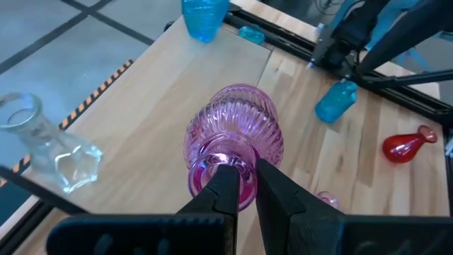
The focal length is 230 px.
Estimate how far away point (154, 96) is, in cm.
35.8
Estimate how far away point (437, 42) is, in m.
2.50
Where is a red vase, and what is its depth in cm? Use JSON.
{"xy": [401, 145], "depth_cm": 52.6}
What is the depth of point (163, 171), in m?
0.30
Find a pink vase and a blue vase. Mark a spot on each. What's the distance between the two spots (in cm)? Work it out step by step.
Pink vase: pixel (233, 134), depth ~ 11.9 cm
Blue vase: pixel (338, 99), depth ~ 53.1 cm
Offset across the image ~ 26.5 cm
Depth offset = 53.1 - 11.9 = 41.2 cm
Total distance = sqrt(offset across the image**2 + depth offset**2) = sqrt(26.5**2 + 41.2**2) = 49.0 cm
